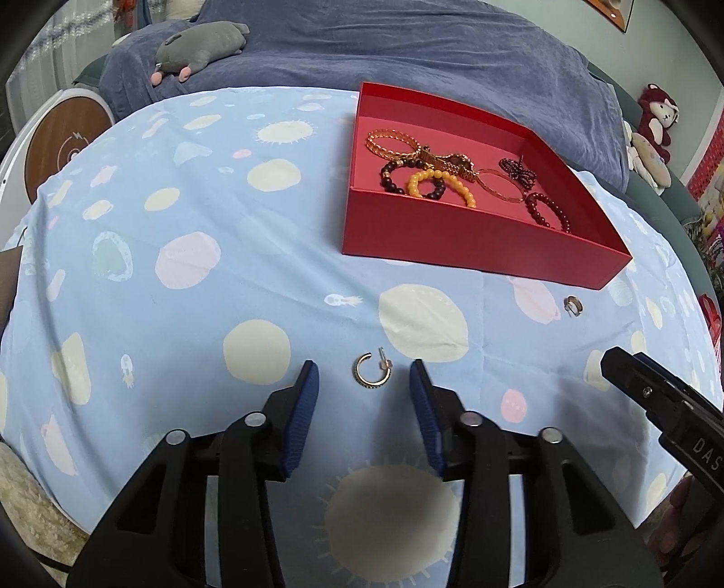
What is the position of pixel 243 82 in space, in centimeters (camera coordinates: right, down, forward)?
(-37.7, -67.0, 63.0)

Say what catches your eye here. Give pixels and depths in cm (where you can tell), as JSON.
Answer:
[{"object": "table", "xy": [135, 316], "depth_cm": 12.2}, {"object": "gold hoop earring", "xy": [371, 370]}]

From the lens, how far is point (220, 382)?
0.114m

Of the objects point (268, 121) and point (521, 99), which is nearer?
point (268, 121)

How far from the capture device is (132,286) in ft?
0.432

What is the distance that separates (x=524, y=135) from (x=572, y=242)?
0.252 meters

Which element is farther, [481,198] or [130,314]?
[481,198]

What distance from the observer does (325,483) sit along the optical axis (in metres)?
0.097

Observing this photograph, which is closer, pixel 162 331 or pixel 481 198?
pixel 162 331

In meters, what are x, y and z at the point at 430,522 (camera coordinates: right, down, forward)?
(0.030, 0.102, 0.090)

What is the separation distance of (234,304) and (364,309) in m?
0.071

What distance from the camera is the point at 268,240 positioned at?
0.545 ft

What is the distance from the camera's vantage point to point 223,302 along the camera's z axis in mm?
138

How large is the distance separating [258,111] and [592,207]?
1.340ft

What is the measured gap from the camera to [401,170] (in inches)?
9.17

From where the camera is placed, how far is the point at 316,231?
17.5 centimetres

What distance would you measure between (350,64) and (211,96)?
0.595m

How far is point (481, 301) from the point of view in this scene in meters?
0.164
